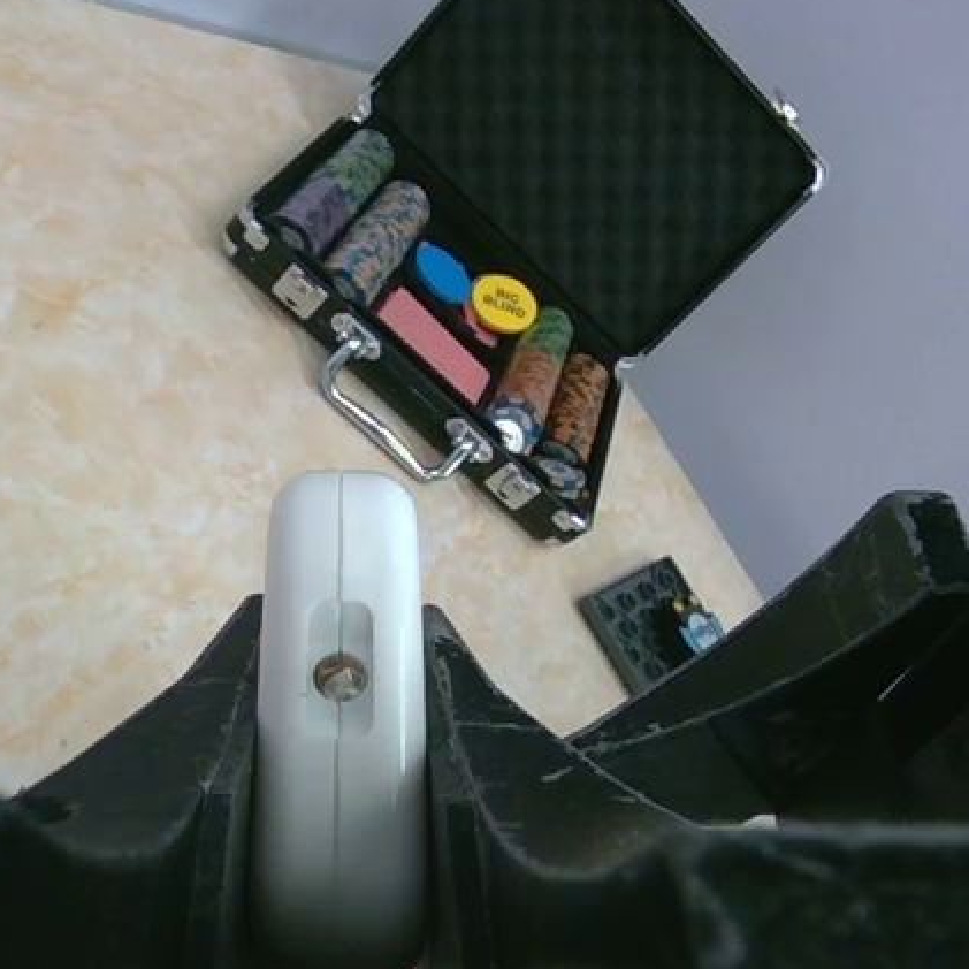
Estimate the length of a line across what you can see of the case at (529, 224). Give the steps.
Physical size ≈ 30.4 cm
Opposite edges: (375, 77), (655, 345)
Apparent size = sqrt((655 - 375)^2 + (345 - 77)^2) = 388 px
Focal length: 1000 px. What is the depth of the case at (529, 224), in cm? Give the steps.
Distance from the camera = focal length * physical size / apparent size = 1000 * 30.4 / 388 = 78.4 cm
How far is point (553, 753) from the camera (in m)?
0.091
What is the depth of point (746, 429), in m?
0.881
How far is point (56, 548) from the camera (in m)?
0.438
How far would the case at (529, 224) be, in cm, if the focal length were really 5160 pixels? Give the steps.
Distance from the camera = focal length * physical size / apparent size = 5160 * 30.4 / 388 = 404.3 cm
